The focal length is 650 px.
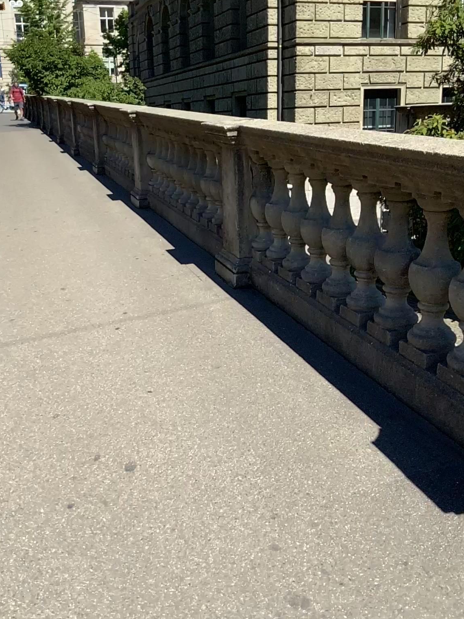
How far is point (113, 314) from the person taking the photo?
395 cm

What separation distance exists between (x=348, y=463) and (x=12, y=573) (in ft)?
3.79

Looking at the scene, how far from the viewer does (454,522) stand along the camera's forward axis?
2015 millimetres

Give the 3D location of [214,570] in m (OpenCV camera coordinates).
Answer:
(-0.05, 0.74, 1.87)

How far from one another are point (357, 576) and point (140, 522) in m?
0.69

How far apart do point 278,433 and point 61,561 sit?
96 cm

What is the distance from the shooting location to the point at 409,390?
103 inches

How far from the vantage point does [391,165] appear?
2.46 m

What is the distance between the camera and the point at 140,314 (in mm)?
3931

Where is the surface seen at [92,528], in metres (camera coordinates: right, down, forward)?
(-0.44, 0.69, 2.08)

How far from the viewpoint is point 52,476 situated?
7.72ft

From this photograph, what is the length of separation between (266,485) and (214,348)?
123 cm

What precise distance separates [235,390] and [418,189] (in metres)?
1.17

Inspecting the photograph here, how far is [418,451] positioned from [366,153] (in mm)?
1184

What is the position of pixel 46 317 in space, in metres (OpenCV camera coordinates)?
(-1.12, 0.05, 3.92)

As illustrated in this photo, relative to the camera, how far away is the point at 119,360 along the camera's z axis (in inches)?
130

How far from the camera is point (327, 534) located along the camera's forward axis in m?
2.00

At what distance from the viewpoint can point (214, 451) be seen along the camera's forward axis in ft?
8.06
